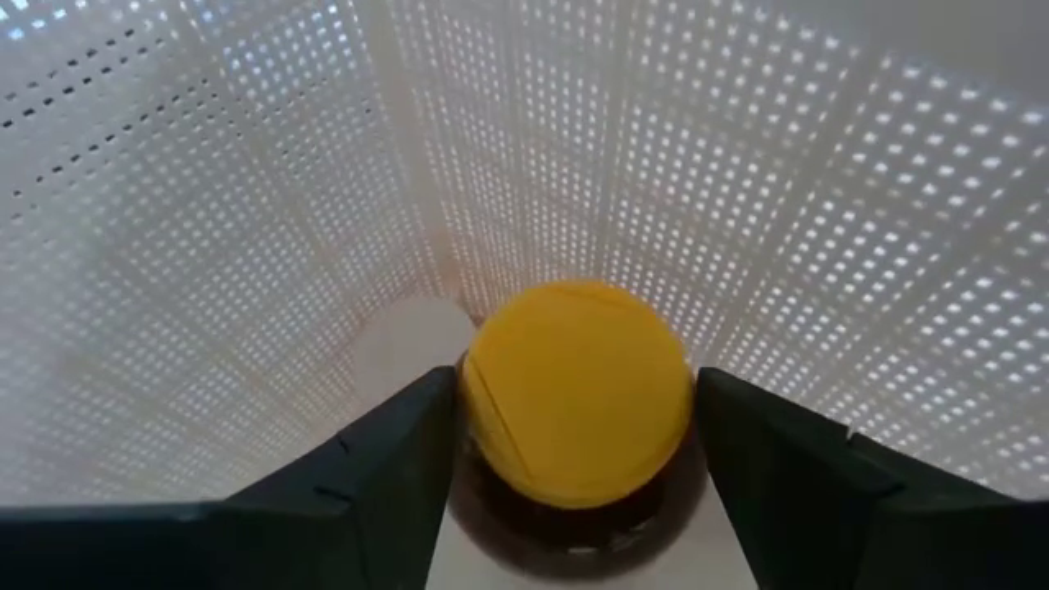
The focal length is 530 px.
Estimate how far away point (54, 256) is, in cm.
11.4
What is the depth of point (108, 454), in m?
0.146
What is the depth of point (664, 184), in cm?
12.0
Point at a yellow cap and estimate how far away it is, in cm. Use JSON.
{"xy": [577, 374], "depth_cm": 10.0}
